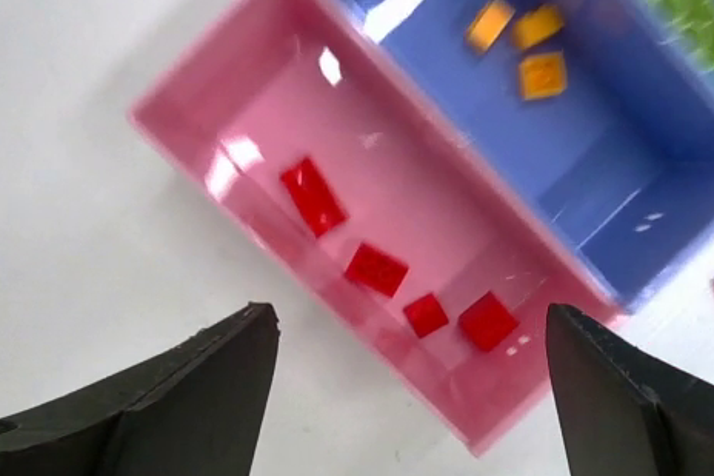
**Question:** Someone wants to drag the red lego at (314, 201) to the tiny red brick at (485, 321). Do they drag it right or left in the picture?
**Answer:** right

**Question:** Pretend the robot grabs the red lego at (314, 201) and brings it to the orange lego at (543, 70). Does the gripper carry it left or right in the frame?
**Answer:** right

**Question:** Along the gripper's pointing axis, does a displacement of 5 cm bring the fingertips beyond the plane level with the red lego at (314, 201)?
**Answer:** No.

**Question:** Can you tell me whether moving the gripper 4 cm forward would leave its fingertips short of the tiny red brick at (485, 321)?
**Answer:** Yes.

